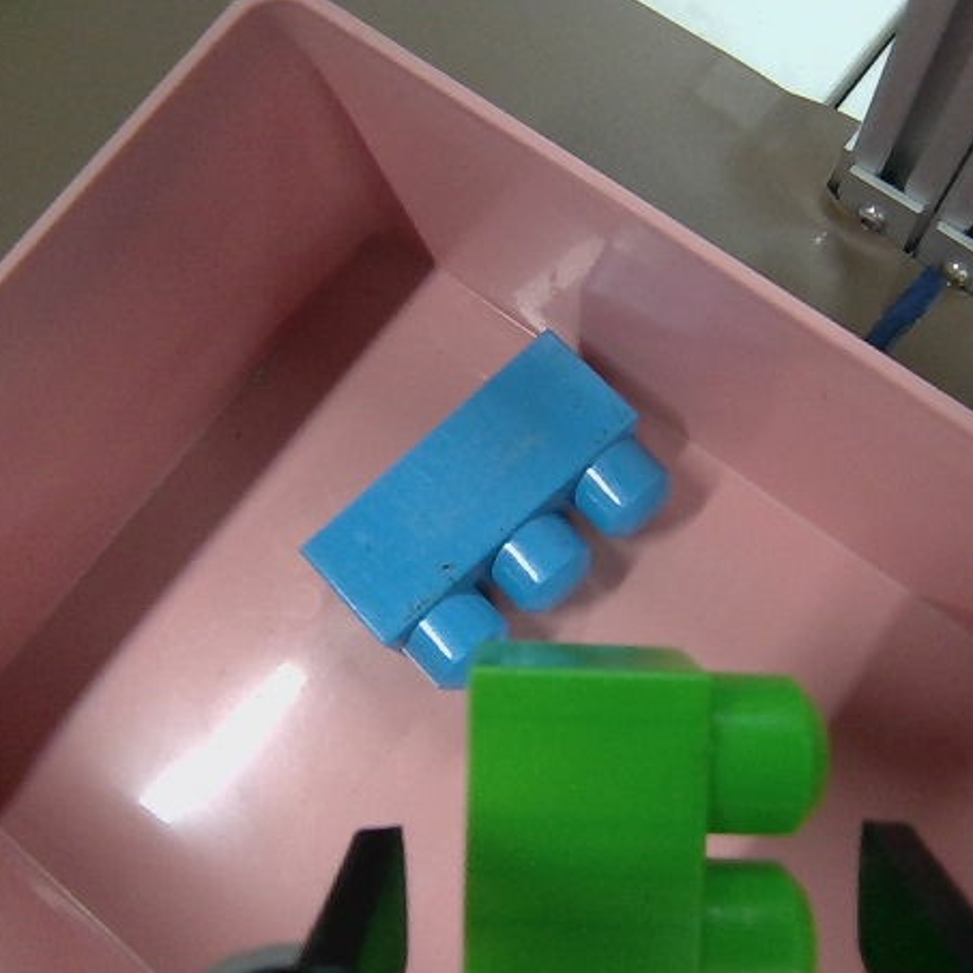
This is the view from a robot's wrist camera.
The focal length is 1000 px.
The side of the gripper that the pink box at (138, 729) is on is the left.
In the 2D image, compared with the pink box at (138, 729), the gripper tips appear lower.
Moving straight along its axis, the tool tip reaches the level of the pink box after 138 millimetres.
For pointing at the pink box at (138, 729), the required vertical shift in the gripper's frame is down.
